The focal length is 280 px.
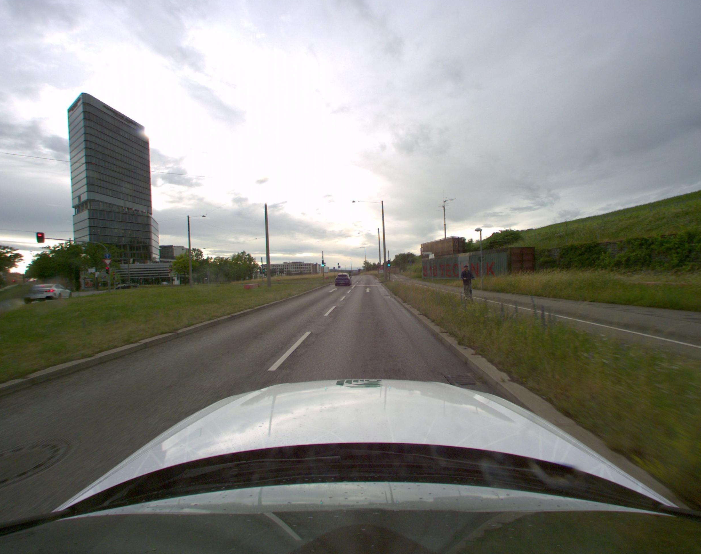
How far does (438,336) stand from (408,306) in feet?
17.1

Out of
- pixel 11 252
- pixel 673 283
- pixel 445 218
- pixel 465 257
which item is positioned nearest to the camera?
pixel 673 283

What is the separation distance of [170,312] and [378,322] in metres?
7.29

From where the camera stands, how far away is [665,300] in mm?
8922

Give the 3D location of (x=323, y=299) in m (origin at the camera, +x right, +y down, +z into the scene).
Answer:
(-1.55, 1.30, 16.14)

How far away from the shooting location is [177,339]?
6.67 metres

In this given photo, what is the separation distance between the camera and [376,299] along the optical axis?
16.3m

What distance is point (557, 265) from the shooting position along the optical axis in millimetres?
24109

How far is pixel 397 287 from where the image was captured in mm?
21039

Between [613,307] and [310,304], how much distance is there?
11.8m

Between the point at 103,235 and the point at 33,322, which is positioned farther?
the point at 103,235

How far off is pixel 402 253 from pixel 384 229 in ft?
96.7

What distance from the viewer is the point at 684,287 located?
9526 millimetres

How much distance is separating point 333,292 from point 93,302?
13885 millimetres

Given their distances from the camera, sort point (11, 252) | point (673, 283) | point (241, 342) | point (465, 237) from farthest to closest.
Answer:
point (11, 252) → point (465, 237) → point (673, 283) → point (241, 342)

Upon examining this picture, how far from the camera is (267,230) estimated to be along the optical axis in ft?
99.5

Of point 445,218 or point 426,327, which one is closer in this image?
point 426,327

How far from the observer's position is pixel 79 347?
5392 mm

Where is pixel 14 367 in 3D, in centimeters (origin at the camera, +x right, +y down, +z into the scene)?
(-505, 134, 428)

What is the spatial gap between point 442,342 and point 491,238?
3389 centimetres

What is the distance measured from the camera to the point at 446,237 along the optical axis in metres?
34.9

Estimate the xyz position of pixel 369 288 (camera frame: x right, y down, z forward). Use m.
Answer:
(1.86, 1.05, 26.73)

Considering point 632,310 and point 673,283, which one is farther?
point 673,283
